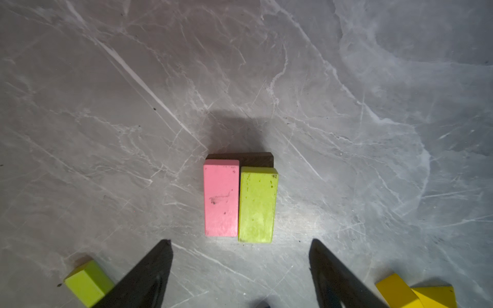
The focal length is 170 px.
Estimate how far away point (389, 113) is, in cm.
17.2
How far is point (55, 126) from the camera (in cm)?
17.3
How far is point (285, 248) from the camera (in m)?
0.206
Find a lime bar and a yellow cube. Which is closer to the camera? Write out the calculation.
Lime bar: pixel (259, 179), depth ~ 14.1 cm
Yellow cube: pixel (88, 281), depth ~ 19.7 cm
Comparison: 14.1 < 19.7
Answer: lime bar
